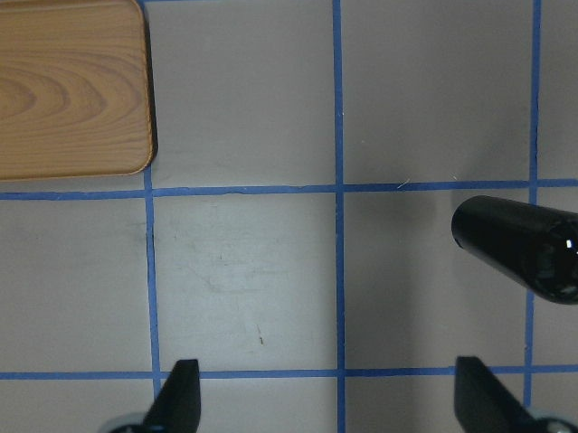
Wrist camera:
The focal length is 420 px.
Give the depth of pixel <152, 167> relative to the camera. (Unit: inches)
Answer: 20.8
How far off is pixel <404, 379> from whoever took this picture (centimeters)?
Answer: 53.9
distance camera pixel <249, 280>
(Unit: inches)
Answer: 21.1
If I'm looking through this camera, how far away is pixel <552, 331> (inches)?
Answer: 20.8
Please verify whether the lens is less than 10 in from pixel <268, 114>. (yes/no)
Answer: no
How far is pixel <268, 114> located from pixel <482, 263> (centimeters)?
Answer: 32.8
